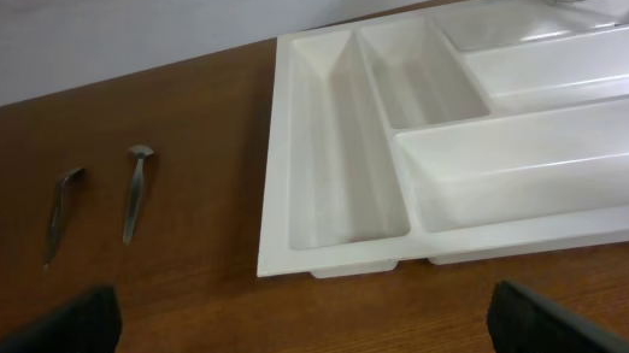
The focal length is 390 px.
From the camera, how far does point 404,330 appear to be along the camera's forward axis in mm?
235

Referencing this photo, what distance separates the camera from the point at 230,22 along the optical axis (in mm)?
554

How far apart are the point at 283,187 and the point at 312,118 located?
152mm

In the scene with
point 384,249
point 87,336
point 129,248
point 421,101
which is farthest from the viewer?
point 421,101

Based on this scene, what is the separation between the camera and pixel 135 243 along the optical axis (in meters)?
0.32

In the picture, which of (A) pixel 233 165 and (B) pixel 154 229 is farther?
(A) pixel 233 165

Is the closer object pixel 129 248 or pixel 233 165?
pixel 129 248

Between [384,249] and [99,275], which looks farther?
[99,275]

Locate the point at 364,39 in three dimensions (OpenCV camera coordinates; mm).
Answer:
(57, -156, 440)

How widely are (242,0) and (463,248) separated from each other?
1.543 ft

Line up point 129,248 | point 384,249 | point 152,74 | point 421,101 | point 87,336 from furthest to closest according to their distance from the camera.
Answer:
point 152,74, point 421,101, point 129,248, point 384,249, point 87,336

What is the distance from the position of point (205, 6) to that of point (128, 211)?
32.6 centimetres

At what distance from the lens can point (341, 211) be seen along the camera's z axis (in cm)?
30.9

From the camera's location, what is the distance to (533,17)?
16.88 inches

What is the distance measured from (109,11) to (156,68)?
95mm

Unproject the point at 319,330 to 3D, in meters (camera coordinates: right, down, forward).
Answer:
(0.003, 0.095, 0.244)

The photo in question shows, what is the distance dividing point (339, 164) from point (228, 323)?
0.528 ft

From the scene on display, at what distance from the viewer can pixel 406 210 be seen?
0.23m

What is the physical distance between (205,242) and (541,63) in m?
0.34

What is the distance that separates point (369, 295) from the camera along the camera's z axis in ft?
0.84

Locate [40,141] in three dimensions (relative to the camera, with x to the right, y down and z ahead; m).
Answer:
(-0.339, -0.043, 0.473)

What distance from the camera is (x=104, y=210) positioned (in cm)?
36.0

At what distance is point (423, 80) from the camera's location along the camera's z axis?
42.3 centimetres
